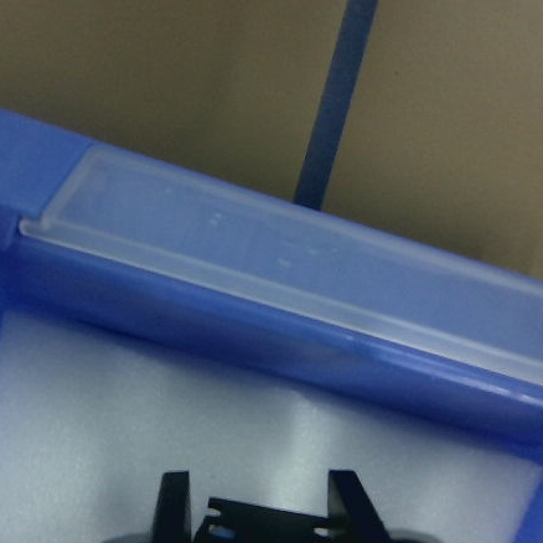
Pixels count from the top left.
Operator: Side offset from my fingertips to the blue bin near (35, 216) in cm?
Robot: left 5.1 cm
Operator: I'd like to know the vertical offset, gripper frame, from my fingers' line to the blue bin. Answer in cm.
Robot: up 7.9 cm
